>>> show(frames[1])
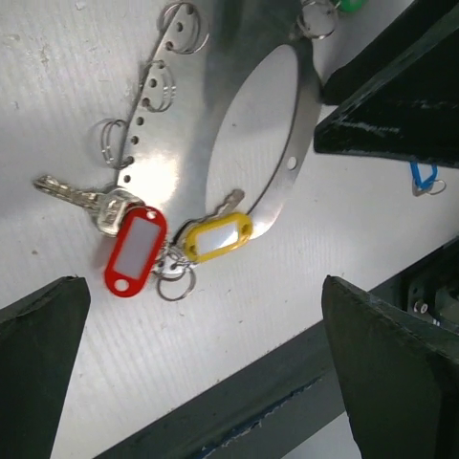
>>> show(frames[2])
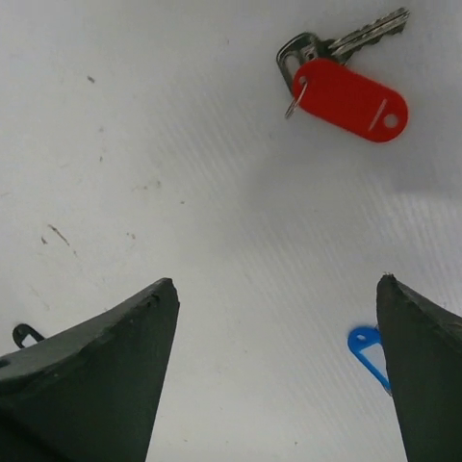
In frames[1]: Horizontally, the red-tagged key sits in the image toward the left.
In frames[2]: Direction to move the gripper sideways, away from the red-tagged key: left.
